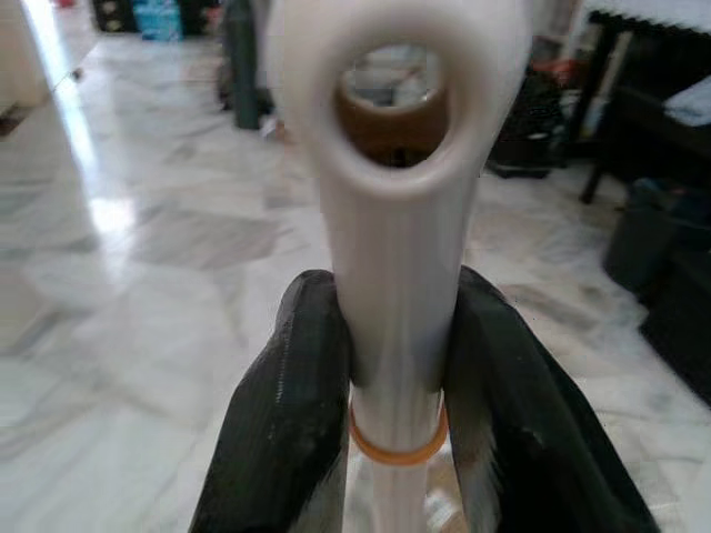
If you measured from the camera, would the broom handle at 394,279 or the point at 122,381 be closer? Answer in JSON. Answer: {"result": "broom handle at 394,279"}
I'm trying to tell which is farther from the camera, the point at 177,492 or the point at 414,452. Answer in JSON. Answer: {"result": "point at 177,492"}
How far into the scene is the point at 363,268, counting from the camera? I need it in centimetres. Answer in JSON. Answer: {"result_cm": 6.8}
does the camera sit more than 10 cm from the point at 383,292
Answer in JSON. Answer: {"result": false}
